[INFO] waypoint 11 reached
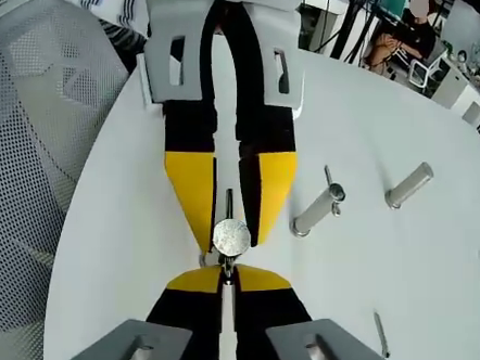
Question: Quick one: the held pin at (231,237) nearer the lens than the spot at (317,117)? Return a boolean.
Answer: True

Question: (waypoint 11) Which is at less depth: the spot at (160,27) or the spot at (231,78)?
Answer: Looks like the spot at (160,27).

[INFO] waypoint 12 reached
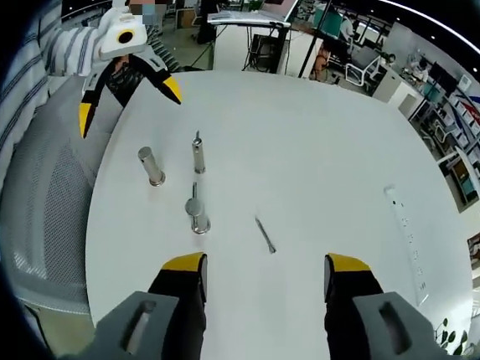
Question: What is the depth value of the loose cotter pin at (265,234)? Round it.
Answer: About 22 centimetres from the camera.

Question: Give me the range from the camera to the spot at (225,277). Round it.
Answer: Approximately 19 centimetres.

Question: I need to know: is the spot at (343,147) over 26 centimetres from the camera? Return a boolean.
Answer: True

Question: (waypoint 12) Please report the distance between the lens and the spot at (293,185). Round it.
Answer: That's 27 centimetres.

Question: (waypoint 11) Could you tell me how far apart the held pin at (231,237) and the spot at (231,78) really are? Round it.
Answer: It's about 25 centimetres.

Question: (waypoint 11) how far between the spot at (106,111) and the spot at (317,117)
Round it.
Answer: Just about 27 centimetres.

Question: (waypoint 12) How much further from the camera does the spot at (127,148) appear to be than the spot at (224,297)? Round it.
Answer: Looks like 10 centimetres.

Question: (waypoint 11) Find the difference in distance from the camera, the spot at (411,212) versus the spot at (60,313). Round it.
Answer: 12 centimetres behind.

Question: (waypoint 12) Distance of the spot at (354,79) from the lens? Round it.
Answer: Roughly 161 centimetres from the viewpoint.

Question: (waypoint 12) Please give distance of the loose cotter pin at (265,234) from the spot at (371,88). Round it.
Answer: ~357 centimetres

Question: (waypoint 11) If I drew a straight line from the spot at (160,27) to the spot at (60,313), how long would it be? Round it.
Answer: I'd say 20 centimetres.

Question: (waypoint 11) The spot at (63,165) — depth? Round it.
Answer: 18 centimetres or so.

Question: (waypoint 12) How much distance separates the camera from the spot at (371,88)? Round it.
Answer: The depth is 226 centimetres.

